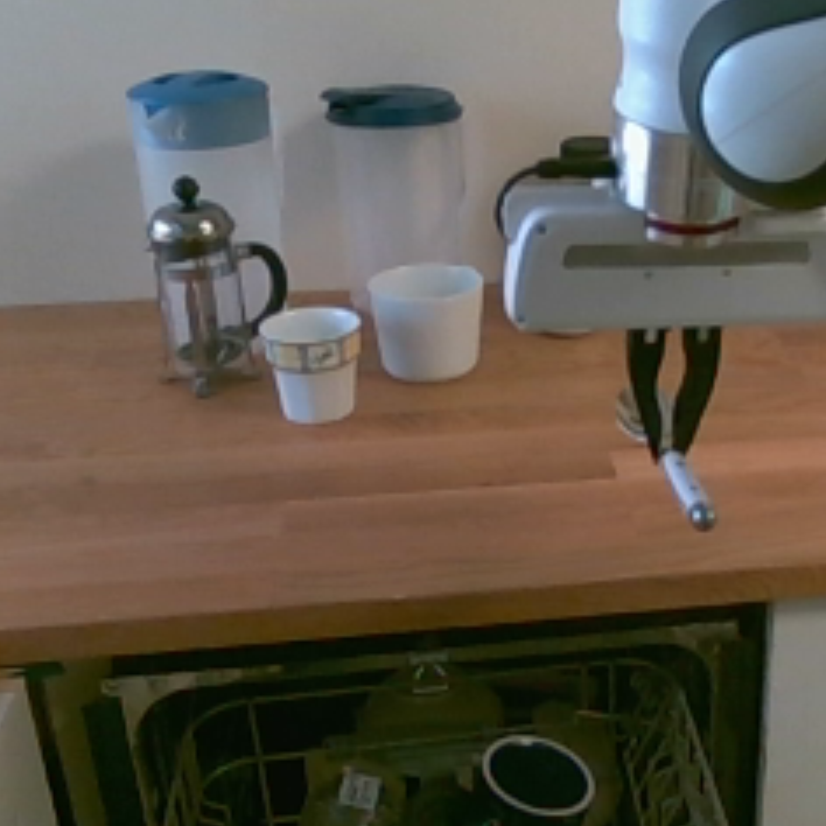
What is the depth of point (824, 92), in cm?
57.8
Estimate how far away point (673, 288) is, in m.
0.787
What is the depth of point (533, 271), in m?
0.770
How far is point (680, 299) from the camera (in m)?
0.791
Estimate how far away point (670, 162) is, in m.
0.722
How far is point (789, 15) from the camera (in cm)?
57.7
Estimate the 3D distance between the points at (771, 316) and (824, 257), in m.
0.046
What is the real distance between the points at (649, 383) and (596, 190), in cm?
12.4
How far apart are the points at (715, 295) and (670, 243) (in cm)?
4.2
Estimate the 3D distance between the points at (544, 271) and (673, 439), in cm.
14.5
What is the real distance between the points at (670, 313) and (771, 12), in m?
0.241
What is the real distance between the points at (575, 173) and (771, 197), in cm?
17.1
